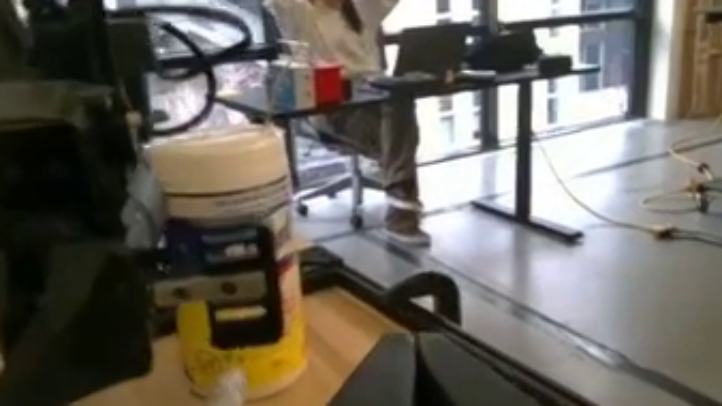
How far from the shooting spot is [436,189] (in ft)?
13.22

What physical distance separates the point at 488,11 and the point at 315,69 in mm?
2382

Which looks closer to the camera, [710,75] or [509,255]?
[509,255]

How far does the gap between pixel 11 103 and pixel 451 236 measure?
324.9cm

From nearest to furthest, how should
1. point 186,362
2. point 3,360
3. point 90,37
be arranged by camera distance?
point 3,360 < point 90,37 < point 186,362

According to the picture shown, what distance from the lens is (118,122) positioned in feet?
0.94

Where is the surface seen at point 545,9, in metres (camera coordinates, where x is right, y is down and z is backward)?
(1.239, -1.292, -4.724)

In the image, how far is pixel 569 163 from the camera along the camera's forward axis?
14.767 ft

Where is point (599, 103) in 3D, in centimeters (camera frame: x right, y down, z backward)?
(175.4, -72.7, -515.8)

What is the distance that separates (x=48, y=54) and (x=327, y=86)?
2.17 m

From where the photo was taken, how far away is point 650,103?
5273 mm

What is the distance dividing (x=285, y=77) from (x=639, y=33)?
3705 mm

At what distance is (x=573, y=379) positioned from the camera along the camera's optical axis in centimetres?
215.8

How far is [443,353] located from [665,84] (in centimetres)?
554.8

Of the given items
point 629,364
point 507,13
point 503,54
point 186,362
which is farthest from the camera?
point 507,13

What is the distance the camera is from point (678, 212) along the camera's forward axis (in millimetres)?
3540

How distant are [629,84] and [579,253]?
2596 millimetres

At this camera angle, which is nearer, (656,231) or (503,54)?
(503,54)

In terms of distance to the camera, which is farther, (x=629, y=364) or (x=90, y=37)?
(x=629, y=364)

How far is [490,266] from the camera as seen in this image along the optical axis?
304.5 cm

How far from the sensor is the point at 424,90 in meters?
2.68

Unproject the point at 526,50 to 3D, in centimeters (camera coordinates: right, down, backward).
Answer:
(71.7, -65.9, -304.6)

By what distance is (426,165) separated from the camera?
4.36 meters
